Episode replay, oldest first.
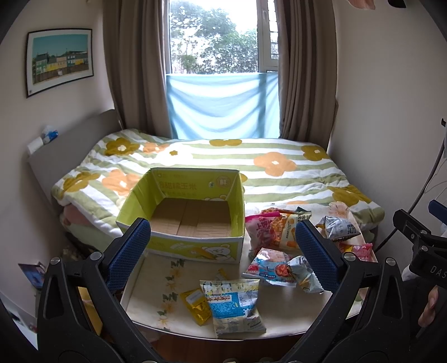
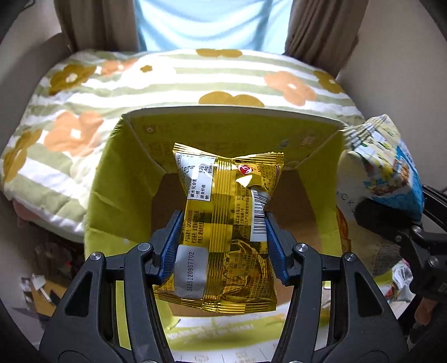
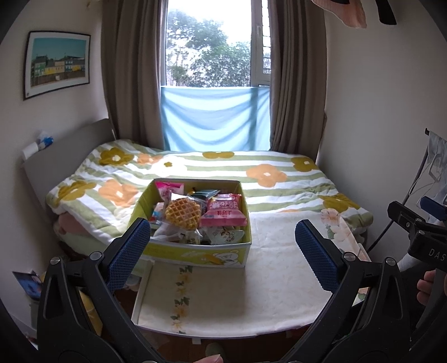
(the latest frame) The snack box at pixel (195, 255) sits 0.4 meters from the camera.
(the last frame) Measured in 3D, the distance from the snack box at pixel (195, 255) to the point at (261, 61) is 1.8 meters.
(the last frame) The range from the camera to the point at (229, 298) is 0.3 meters.
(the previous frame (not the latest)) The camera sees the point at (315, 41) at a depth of 0.9 meters.
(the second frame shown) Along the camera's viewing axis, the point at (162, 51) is 0.9 meters out.
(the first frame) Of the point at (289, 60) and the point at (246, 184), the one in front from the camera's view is the point at (246, 184).
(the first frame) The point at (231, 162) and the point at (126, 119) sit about 1.1 meters from each other.
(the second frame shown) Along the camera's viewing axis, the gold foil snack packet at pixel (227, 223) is 0.1 meters out.
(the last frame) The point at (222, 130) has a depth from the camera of 1.7 meters.
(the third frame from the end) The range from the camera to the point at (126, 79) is 1.3 meters.
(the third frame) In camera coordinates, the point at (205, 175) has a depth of 1.2 meters.
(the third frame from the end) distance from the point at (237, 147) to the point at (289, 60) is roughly 1.0 meters
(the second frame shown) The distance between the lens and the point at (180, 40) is 0.9 meters.
